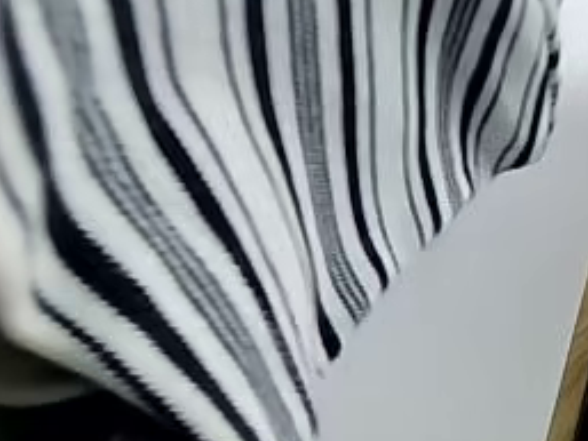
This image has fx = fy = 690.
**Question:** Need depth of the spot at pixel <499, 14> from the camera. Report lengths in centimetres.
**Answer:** 13.7 centimetres, roughly.

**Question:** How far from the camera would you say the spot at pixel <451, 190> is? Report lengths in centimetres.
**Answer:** Depth: 14.8 centimetres.

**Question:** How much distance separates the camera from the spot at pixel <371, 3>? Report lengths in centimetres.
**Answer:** Its depth is about 11.1 centimetres.

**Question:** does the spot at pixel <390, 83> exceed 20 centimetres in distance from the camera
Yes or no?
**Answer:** No.

